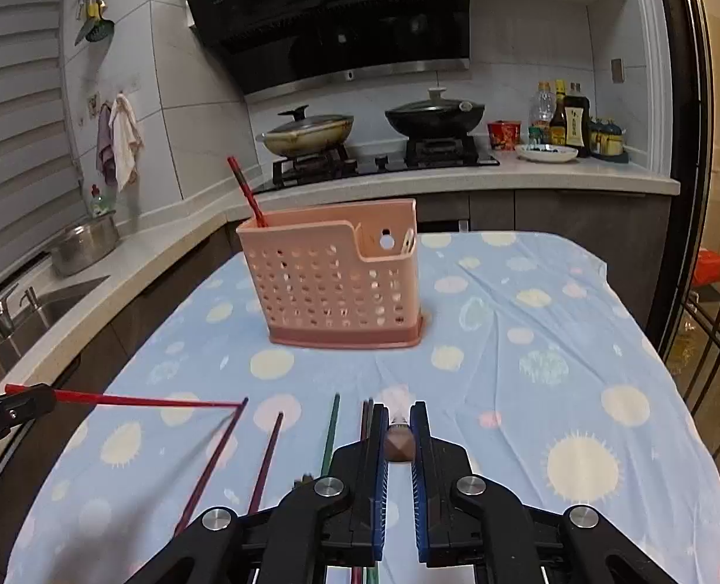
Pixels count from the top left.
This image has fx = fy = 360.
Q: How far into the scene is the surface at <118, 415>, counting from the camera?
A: 355 mm.
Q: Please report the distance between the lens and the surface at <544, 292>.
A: 435 mm.
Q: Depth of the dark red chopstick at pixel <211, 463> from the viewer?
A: 282 mm.
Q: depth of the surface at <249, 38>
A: 1024 mm.
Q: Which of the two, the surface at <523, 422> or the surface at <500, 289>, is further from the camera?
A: The surface at <500, 289>.
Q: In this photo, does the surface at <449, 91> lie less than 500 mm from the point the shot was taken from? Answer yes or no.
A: No.
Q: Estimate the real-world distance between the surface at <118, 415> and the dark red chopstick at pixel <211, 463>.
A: 179 mm.
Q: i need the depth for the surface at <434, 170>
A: 934 mm.
